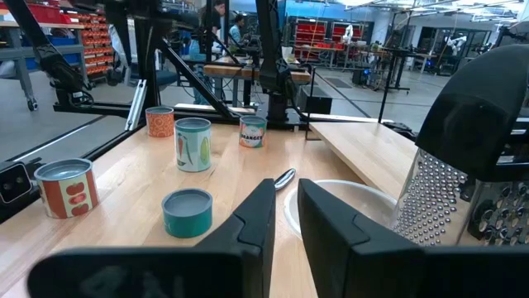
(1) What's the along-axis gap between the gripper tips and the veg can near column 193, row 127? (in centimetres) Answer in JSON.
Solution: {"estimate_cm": 35.3}
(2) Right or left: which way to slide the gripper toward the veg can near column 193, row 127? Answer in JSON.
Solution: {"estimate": "left"}
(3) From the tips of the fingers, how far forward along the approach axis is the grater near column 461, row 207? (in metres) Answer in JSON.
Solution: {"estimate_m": 0.050}
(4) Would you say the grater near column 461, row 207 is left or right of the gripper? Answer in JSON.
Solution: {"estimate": "right"}
